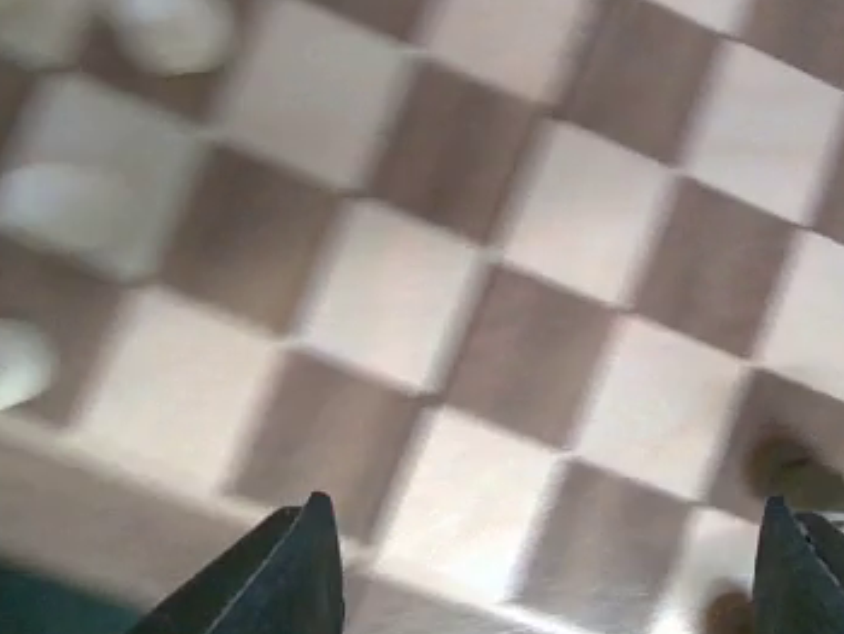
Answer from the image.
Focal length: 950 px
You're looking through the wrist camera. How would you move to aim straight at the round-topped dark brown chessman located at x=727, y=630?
Right by 3.5 cm; down by 8.3 cm.
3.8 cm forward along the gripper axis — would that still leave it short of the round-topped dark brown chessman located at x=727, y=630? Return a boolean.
True
